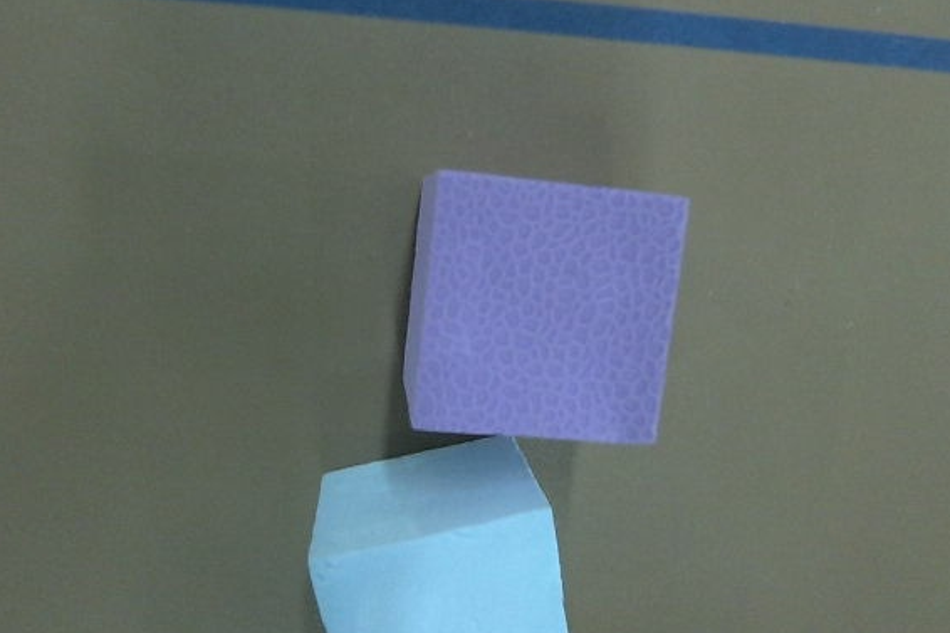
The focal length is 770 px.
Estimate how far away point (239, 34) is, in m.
0.224
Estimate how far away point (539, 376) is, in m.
0.184
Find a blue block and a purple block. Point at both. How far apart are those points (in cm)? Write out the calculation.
Blue block: pixel (435, 558), depth ≈ 18.9 cm
Purple block: pixel (546, 287), depth ≈ 18.1 cm
Gap in the image plane ≈ 7.1 cm
Depth gap = 18.9 - 18.1 = 0.8 cm
Straight-line distance = √(gap in the image plane² + depth gap²) = √(7.1² + 0.8²) = 7.1 cm
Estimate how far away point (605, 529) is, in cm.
25.7
